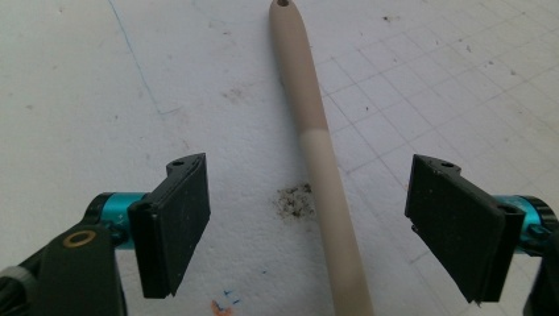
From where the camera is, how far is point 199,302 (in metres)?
0.112

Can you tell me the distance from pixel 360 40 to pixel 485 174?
0.113 meters

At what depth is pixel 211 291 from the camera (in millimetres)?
114

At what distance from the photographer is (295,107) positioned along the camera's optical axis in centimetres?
15.5

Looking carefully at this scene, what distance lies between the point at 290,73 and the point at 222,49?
5.2 cm

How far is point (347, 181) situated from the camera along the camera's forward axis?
5.53 inches

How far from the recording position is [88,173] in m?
0.139

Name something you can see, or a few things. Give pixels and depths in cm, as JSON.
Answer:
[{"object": "wooden spoon", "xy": [317, 152], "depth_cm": 14.0}]

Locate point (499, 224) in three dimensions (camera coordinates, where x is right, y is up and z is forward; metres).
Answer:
(0.049, -0.015, 0.063)

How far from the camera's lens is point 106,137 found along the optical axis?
0.149 m

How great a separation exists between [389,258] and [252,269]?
2.31 inches

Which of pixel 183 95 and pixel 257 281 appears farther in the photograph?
pixel 183 95

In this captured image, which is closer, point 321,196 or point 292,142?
point 321,196

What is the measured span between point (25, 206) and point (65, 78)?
81mm

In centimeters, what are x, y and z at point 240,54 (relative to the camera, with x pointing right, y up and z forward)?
(-2.5, 6.6, 18.4)

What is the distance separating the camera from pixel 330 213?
12.4 centimetres

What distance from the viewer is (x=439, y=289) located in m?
0.117

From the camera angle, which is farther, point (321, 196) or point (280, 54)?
point (280, 54)
